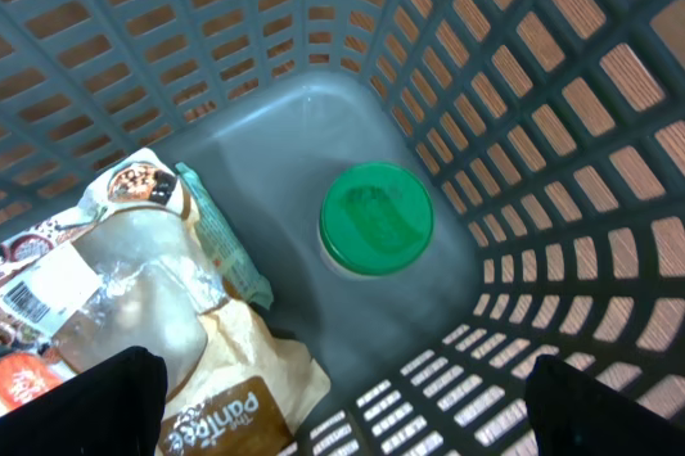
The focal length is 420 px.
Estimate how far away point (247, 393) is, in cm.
24.5
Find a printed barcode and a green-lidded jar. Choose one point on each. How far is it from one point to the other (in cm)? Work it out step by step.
Printed barcode: pixel (19, 297), depth ~ 23.4 cm
Green-lidded jar: pixel (375, 225), depth ~ 24.1 cm
Offset in the image plane ~ 20.6 cm
Depth offset = 24.1 - 23.4 = 0.7 cm
Distance = sqrt(offset in the image plane**2 + depth offset**2) = sqrt(20.6**2 + 0.7**2) = 20.6 cm
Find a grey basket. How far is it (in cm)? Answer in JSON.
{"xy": [559, 102], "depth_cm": 18.6}
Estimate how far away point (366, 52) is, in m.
0.300
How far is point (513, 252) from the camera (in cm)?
27.2
